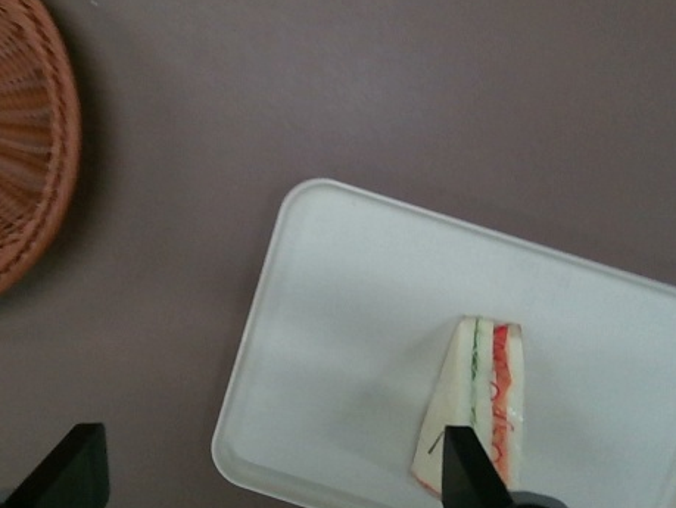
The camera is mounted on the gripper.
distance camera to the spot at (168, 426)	48 cm
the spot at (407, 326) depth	46 cm
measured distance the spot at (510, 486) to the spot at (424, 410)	9 cm
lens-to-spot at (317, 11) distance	43 cm
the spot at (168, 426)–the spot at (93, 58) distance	31 cm
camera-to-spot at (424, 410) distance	47 cm
